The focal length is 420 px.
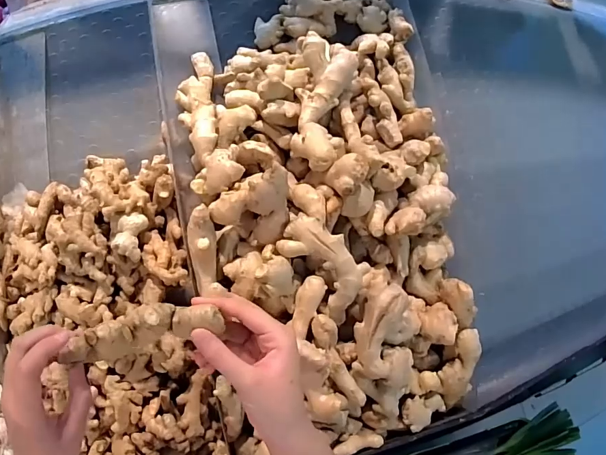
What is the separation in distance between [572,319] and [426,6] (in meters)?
0.681

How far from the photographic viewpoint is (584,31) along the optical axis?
837 millimetres

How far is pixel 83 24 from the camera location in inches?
22.61

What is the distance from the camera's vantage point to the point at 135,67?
0.610 meters

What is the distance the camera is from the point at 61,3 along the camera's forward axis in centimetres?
59.8

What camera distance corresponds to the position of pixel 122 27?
59.6cm

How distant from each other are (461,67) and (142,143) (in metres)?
0.600

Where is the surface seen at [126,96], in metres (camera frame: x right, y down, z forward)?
(-0.275, -0.213, 0.605)

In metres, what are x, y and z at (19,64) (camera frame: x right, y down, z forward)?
(-0.460, -0.281, 0.544)

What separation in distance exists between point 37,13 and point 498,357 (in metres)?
1.048

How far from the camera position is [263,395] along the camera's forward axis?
0.301m

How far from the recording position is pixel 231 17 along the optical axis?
25.02 inches

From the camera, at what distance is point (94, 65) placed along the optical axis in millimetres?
587

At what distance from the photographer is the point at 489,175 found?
71.6cm

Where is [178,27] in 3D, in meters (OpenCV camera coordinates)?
(-0.196, -0.333, 0.616)
